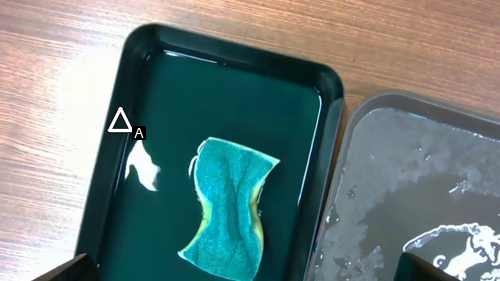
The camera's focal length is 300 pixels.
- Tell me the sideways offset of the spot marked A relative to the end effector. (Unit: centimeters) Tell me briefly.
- 11.3cm to the left, more or less.
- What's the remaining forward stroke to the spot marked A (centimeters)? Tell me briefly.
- Still 18.3cm.
